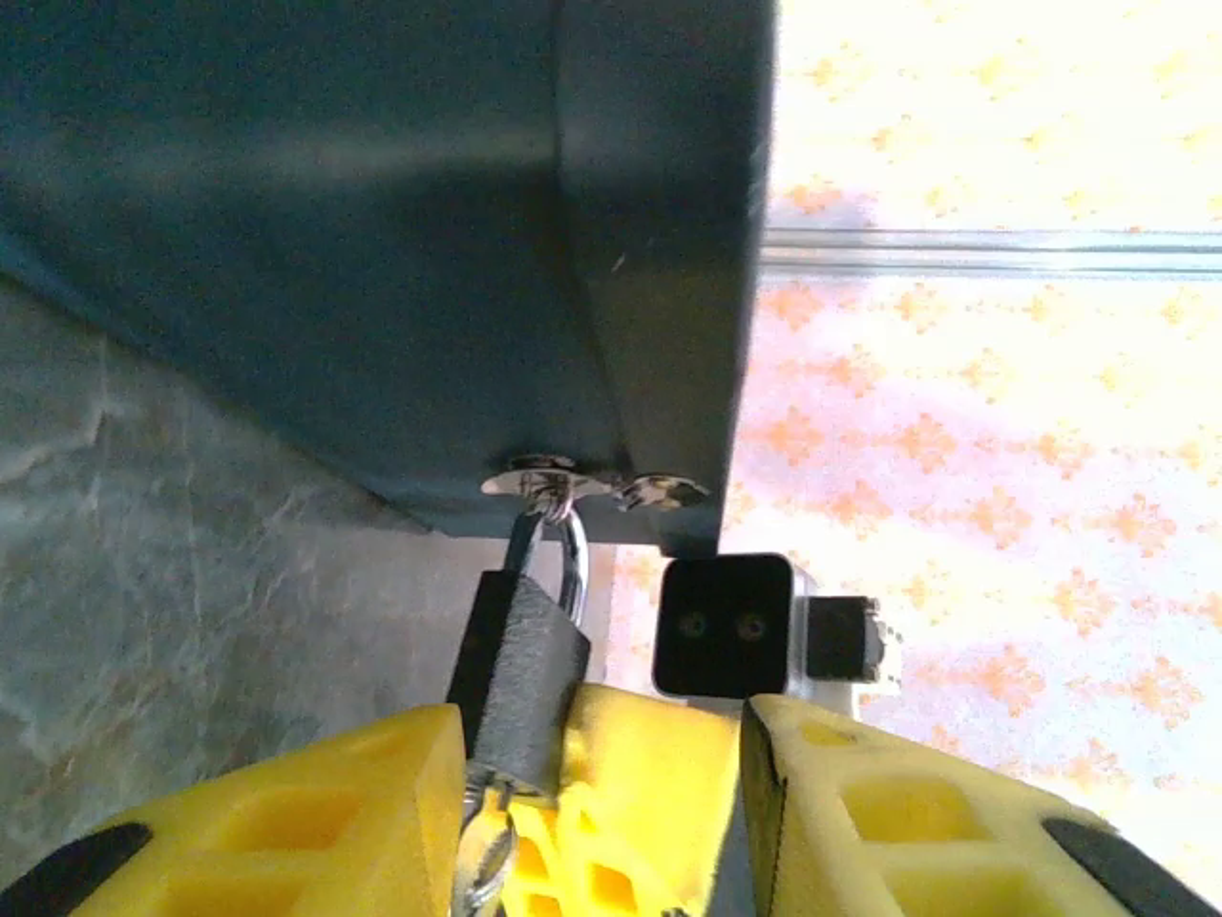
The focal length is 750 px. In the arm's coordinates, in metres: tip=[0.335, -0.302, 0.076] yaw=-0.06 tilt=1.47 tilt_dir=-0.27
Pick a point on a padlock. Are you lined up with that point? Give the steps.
Padlock: pixel (526, 660)
Going straight down, the gripper lands at: (142, 696)
Error right in the picture: about 0.017 m
Error up in the picture: about -0.008 m, after correcting for the viewing angle (in raw pixels, the point is above the landing spot)
Picture right, in the arm's axes = (cos(yaw), sin(yaw)) = (cos(-0.06), sin(-0.06)) = (0.998, -0.060)
Picture up, in the arm's axes = (-sin(yaw), cos(yaw)) = (0.060, 0.998)
Move = error right * picture right + error up * picture up = 0.017 * (0.998, -0.060) + (-0.008) * (0.060, 0.998) = (0.016, -0.009) m
New position = tip + move = (0.335, -0.302) + (0.016, -0.009) = (0.351, -0.311) m
Distance to move = sqrt(0.016^2 + (-0.009)^2) = 0.018 m
Lined up (within 0.02 m)? 0.018 < 0.02, so yes
